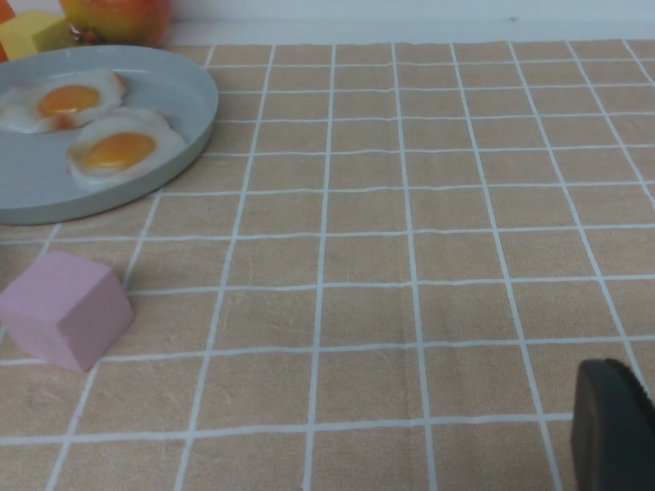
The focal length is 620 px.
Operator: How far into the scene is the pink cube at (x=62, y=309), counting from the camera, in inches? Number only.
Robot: 9.9
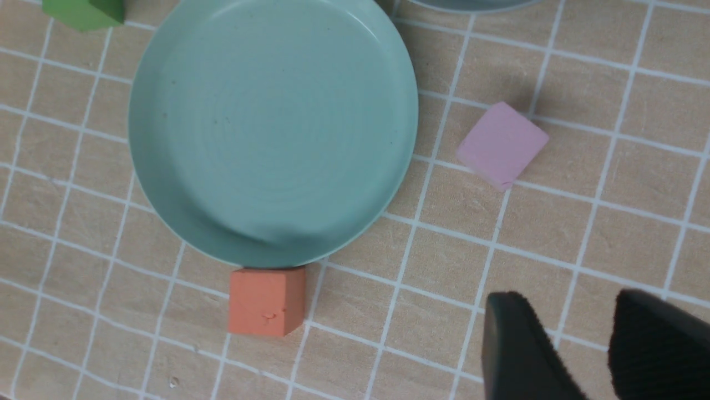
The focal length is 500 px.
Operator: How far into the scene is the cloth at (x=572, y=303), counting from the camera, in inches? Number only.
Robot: 11.5
